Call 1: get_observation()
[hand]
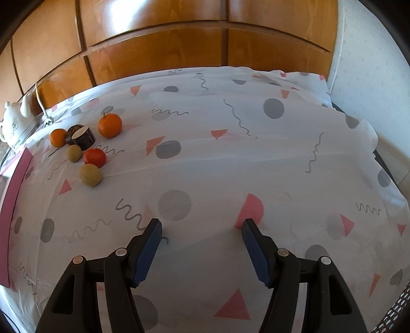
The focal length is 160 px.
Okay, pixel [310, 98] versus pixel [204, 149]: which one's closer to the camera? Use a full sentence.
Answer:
Of pixel [310, 98] and pixel [204, 149], the shallower in depth is pixel [204, 149].
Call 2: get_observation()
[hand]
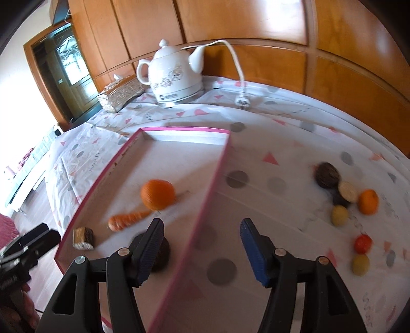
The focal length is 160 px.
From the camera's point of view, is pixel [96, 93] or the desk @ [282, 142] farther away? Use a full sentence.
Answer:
For the desk @ [282, 142] versus pixel [96, 93], the deeper object is pixel [96, 93].
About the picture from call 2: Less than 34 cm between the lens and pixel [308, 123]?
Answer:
Yes
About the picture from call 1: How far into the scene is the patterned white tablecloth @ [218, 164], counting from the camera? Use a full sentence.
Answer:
The patterned white tablecloth @ [218, 164] is at a depth of 16.6 cm.
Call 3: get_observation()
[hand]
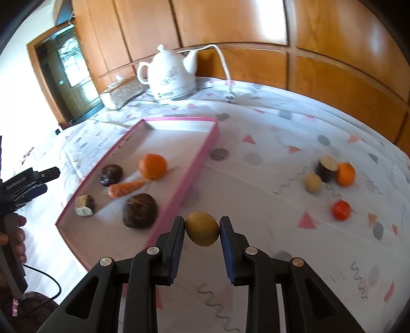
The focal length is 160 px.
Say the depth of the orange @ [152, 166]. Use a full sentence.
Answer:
In camera coordinates, the orange @ [152, 166] has a depth of 20.8 cm.
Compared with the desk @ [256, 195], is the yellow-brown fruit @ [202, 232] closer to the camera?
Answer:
Yes
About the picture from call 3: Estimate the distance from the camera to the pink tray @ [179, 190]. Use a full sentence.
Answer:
Along the camera's viewing axis, the pink tray @ [179, 190] is 18.6 cm out.
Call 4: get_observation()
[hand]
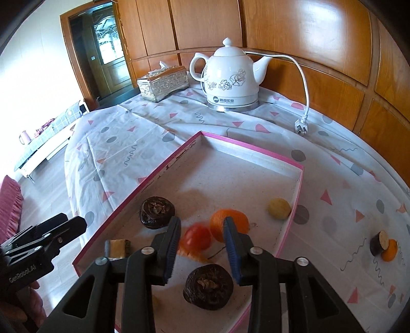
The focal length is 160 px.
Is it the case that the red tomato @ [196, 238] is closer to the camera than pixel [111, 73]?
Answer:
Yes
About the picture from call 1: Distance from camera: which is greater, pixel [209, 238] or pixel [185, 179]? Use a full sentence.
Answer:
Comparing pixel [209, 238] with pixel [185, 179], the object at greater depth is pixel [185, 179].
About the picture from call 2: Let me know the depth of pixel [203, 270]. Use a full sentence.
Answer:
Pixel [203, 270] lies at roughly 14.6 cm from the camera.
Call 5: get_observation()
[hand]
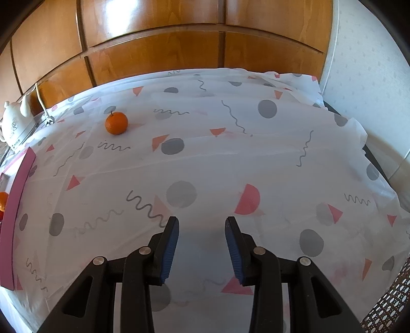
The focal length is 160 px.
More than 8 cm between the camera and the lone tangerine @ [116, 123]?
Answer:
Yes
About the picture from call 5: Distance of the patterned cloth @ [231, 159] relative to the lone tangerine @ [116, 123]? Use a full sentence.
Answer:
The estimated distance from the patterned cloth @ [231, 159] to the lone tangerine @ [116, 123] is 18.0 cm.
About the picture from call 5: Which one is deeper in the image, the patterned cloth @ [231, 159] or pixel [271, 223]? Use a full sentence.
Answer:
Between pixel [271, 223] and the patterned cloth @ [231, 159], the object deeper in the scene is the patterned cloth @ [231, 159].
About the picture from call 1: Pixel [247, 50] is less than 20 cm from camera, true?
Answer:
No
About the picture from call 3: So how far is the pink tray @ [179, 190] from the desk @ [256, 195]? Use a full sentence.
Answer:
The segment joining the pink tray @ [179, 190] and the desk @ [256, 195] has a length of 9.8 cm.
